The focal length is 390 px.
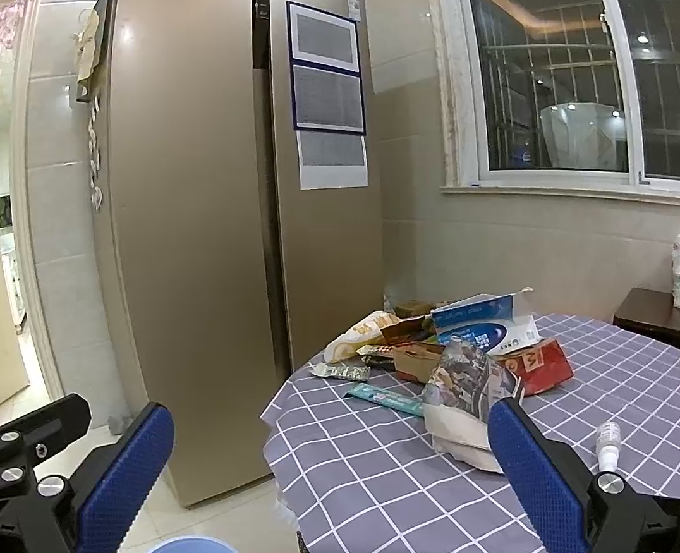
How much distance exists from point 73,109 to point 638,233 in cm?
216.6

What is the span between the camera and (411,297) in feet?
6.043

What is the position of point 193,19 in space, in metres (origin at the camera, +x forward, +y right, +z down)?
(0.839, -0.392, -0.706)

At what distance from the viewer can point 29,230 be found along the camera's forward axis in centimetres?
118.4

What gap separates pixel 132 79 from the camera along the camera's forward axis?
0.775 m

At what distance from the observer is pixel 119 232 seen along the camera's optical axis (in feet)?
2.696

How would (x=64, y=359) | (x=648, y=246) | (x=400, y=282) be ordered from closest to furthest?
1. (x=648, y=246)
2. (x=64, y=359)
3. (x=400, y=282)

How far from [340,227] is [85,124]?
45.39 inches

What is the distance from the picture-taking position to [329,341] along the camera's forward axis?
129.0 cm

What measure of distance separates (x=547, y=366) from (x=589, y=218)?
1034 mm

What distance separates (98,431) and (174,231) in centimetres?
115.4

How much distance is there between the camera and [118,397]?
149.9 centimetres

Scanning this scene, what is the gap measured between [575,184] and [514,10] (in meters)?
0.837

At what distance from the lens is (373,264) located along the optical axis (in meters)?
1.390

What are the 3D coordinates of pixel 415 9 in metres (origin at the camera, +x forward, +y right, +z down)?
(1.510, 0.363, -1.271)

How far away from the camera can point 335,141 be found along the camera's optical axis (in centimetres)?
120.4

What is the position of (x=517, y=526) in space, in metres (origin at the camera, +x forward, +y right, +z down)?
(0.203, 0.122, 0.168)

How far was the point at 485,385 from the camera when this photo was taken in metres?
0.340

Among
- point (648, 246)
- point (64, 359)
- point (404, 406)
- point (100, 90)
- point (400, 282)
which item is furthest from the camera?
point (400, 282)

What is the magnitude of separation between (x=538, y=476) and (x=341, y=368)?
1.325 ft

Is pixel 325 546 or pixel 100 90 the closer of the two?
pixel 325 546

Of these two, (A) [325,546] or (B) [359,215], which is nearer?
(A) [325,546]

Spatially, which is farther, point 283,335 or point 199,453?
point 283,335
